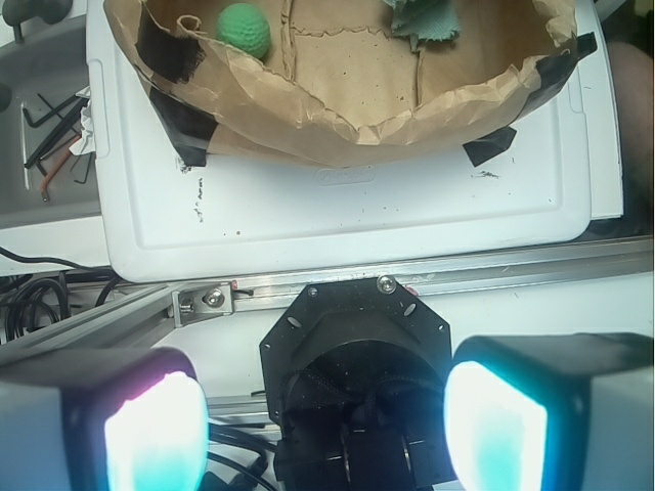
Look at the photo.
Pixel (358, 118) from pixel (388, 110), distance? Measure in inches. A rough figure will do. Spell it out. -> one inch
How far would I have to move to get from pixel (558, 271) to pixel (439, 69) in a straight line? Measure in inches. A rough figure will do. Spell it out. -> seven inches
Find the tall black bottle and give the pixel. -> no tall black bottle visible
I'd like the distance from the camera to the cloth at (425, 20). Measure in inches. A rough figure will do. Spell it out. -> ten inches
